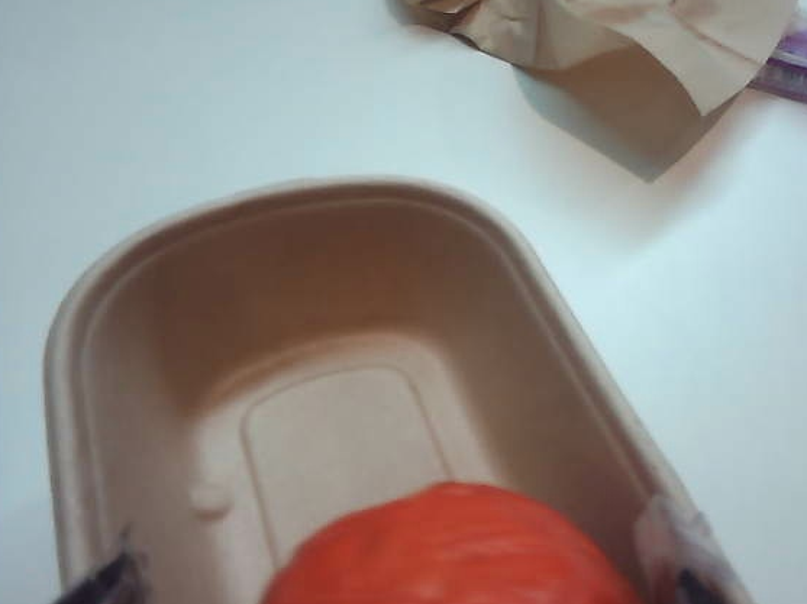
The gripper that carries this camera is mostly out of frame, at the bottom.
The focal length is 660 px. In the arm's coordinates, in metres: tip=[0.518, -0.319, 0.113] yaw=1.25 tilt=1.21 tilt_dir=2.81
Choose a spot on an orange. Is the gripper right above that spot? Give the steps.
Orange: at (452, 574)
Spot straight below the gripper: (391, 578)
Offset right in the image ≈ 0.009 m
Offset up in the image ≈ -0.001 m
Image right, in the arm's axes = (cos(yaw), sin(yaw)) = (cos(1.25), sin(1.25)) = (0.315, 0.949)
Image up, in the arm's axes = (-sin(yaw), cos(yaw)) = (-0.949, 0.315)
Move = offset right × image right + offset up × image up = 0.009 × (0.315, 0.949) + (-0.001) × (-0.949, 0.315) = (0.004, 0.008) m
New position = tip + move = (0.518, -0.319) + (0.004, 0.008) = (0.522, -0.311) m
Distance to move = √(0.004² + 0.008²) = 0.009 m
Lined up (within 0.02 m)? 0.009 < 0.02, so yes
